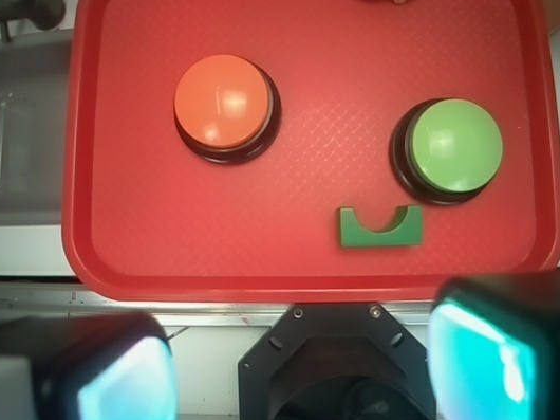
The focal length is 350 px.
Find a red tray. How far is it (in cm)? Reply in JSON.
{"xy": [314, 267], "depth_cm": 28.7}
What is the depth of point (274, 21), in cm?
29.9
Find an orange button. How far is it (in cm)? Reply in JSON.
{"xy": [224, 102], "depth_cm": 25.9}
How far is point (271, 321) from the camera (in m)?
0.284
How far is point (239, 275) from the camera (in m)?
0.285
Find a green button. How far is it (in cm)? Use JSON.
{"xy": [453, 145], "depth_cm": 25.8}
